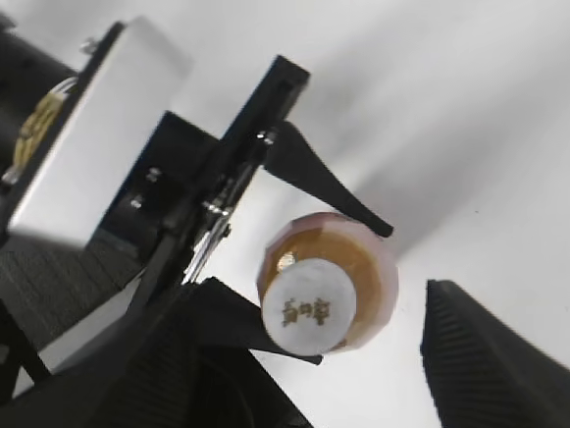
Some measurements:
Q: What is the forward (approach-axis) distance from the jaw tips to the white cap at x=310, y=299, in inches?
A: 1.2
